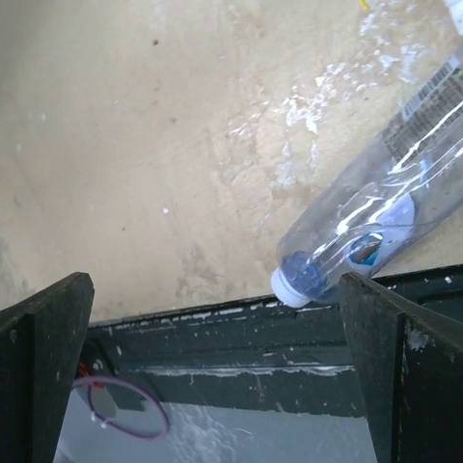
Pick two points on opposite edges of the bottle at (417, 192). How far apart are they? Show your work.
Real size ~ 5.1 cm
Opposite edges: (373, 139), (441, 221)
Size in the image = sqrt((441 - 373)**2 + (221 - 139)**2) = 107 px
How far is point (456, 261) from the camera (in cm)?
24.7
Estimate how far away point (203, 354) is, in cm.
42.8
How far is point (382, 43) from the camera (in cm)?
21.9
